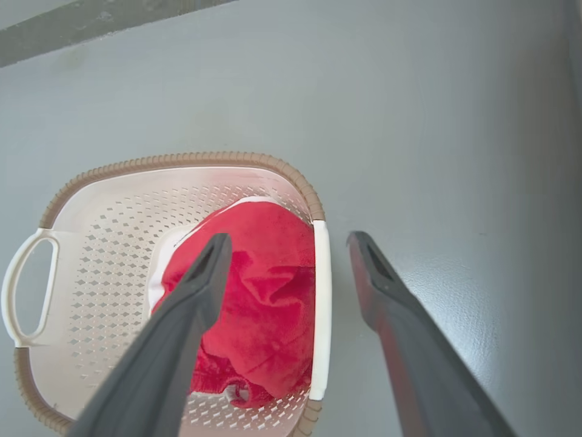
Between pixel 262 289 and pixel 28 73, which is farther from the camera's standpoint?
pixel 28 73

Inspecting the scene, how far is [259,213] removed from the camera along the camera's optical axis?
24.7cm

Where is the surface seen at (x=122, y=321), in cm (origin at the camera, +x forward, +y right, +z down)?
(34.5, -20.2, 12.4)

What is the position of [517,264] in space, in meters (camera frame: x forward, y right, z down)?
(0.296, 0.222, 0.046)

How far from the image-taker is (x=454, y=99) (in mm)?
354

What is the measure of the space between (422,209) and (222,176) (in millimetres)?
219

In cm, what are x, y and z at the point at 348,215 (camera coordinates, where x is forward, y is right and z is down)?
(35.2, 6.7, -0.3)

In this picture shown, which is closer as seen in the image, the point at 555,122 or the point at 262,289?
the point at 262,289

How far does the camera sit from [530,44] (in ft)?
1.140

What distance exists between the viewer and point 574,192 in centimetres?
29.8

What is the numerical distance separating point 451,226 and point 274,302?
0.692 feet

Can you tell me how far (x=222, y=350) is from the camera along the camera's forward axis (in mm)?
224

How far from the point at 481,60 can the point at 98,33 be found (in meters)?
0.692

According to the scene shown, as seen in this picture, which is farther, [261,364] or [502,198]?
[502,198]

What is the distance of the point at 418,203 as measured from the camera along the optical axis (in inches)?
13.20

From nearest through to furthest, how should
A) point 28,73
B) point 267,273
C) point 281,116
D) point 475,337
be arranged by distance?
point 267,273 → point 475,337 → point 281,116 → point 28,73

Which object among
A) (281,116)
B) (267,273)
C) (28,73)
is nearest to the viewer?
(267,273)

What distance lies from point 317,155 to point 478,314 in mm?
245

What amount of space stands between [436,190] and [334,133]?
14.0cm

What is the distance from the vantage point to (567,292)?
10.99 inches

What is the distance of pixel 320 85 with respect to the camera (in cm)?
40.9

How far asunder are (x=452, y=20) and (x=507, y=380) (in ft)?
1.370

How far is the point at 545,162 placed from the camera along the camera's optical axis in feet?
1.024
